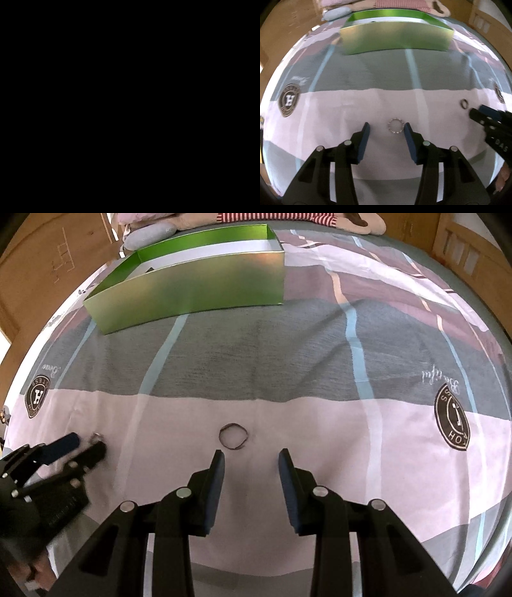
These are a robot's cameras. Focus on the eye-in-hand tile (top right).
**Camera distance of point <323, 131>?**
117 mm

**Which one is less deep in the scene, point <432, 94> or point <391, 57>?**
Point <432, 94>

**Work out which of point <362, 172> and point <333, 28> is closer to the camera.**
Point <362, 172>

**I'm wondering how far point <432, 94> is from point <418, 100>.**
28 mm

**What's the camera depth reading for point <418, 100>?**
142 mm

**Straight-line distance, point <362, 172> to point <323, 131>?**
81 mm

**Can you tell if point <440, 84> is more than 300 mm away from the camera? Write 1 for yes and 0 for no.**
0

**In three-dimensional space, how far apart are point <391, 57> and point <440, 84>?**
111 mm

